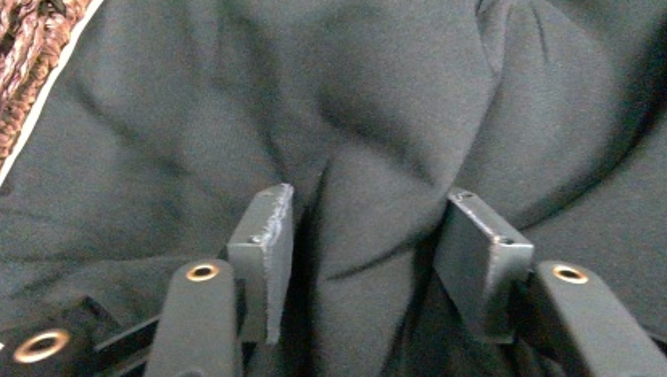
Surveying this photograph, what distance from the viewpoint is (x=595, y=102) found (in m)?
0.113

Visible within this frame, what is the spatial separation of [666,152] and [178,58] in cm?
14.9

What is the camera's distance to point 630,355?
4.8 cm

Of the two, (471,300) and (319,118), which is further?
(319,118)

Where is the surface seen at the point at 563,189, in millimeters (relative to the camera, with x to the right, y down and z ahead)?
(68, 0, 103)

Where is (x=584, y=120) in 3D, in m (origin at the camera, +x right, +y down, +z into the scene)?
(0.080, -0.022, 0.111)

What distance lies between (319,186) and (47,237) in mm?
69

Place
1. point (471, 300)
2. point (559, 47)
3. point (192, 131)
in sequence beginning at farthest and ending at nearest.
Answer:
1. point (559, 47)
2. point (192, 131)
3. point (471, 300)

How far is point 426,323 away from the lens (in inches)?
3.56

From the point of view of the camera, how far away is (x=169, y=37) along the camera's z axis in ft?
0.336

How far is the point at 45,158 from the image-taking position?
90 mm

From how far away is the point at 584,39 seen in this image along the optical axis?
120mm

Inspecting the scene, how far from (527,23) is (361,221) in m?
0.091

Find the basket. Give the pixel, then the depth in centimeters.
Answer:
[26,60], 10.8 centimeters

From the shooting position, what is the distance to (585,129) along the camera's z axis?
109 mm

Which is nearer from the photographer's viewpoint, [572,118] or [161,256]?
[161,256]

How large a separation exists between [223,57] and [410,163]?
0.203 ft

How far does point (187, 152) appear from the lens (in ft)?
0.308

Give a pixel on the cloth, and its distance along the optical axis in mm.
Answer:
(377, 108), 92 mm
